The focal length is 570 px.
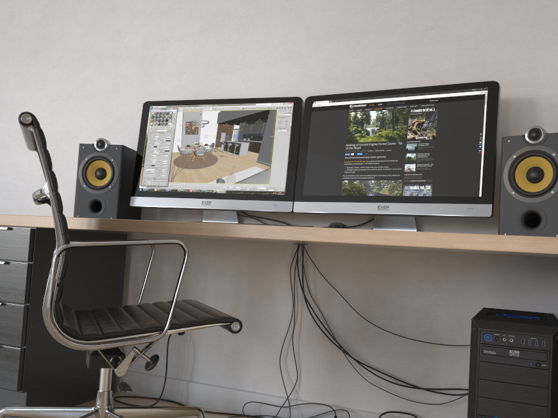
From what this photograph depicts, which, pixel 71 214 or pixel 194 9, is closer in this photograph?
pixel 194 9

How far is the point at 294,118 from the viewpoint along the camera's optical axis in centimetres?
223

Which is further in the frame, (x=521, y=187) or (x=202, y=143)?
(x=202, y=143)

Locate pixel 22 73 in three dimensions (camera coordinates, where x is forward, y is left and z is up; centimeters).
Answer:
(300, 134, 71)

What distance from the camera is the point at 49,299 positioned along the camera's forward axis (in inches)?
55.3

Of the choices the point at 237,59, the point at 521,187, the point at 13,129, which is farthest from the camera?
the point at 13,129

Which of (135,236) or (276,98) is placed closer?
(276,98)

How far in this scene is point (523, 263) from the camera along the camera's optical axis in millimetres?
1953

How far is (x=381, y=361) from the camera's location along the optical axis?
6.93ft

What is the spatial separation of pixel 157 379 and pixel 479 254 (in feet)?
4.77

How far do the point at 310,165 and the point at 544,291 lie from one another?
36.7 inches

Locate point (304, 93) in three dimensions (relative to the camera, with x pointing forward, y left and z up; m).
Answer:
(2.34, -0.11, 0.47)

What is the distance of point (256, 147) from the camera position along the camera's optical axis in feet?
7.40

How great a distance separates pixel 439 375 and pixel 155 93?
67.9 inches

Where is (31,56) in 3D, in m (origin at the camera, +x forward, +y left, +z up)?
(2.98, 1.29, 0.79)

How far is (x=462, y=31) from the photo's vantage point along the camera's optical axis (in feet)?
6.92

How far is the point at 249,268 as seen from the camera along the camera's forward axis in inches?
93.3

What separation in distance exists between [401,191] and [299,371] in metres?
0.83

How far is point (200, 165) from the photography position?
232cm

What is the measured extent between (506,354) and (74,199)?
6.94ft

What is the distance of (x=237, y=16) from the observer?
2.50m

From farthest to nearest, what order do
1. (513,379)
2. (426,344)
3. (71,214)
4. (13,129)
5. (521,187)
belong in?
(13,129) → (71,214) → (426,344) → (521,187) → (513,379)

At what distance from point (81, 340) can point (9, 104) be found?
6.62ft
